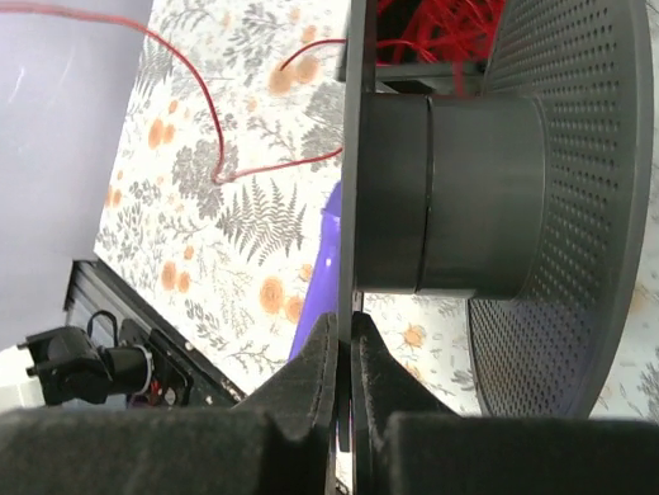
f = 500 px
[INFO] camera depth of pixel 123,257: 0.781 meters
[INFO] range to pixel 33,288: 0.863 meters
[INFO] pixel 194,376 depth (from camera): 0.624 meters
